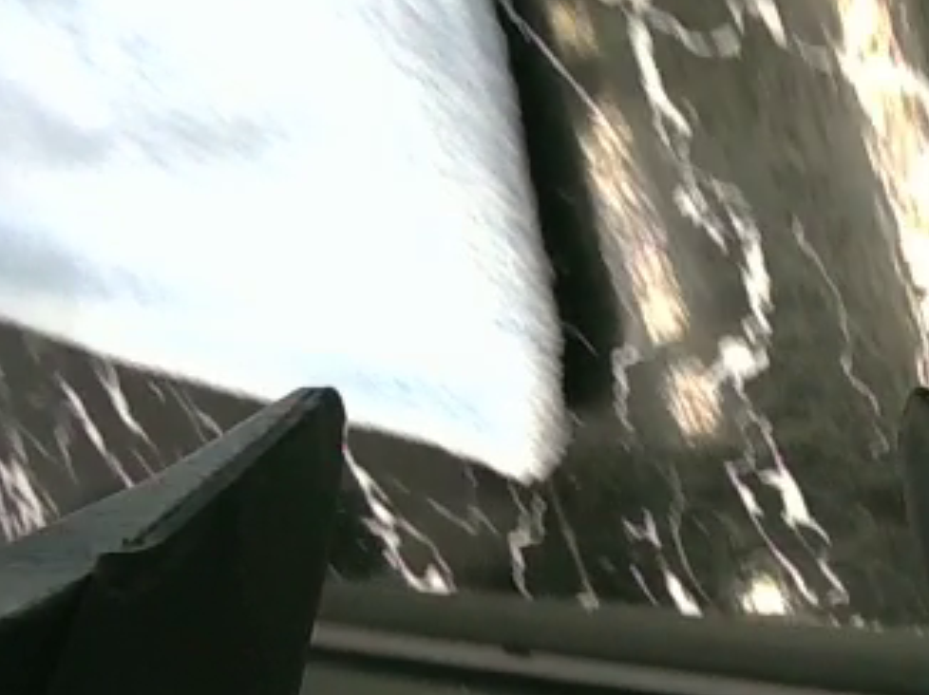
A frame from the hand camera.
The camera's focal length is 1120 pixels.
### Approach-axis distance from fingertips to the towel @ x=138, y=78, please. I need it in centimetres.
16.9 cm

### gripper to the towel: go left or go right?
left

